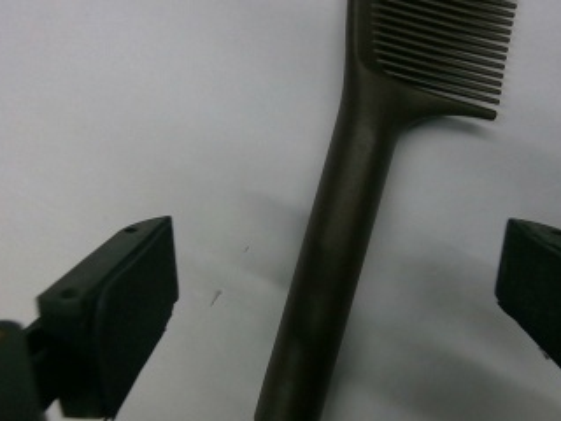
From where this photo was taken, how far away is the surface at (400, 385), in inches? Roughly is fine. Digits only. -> 5
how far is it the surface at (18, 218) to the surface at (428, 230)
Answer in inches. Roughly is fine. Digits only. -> 6
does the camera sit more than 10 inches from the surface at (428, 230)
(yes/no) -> No
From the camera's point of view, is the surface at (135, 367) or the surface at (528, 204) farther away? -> surface at (528, 204)
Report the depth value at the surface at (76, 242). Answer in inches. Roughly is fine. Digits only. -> 5
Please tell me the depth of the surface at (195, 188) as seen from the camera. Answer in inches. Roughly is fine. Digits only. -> 5
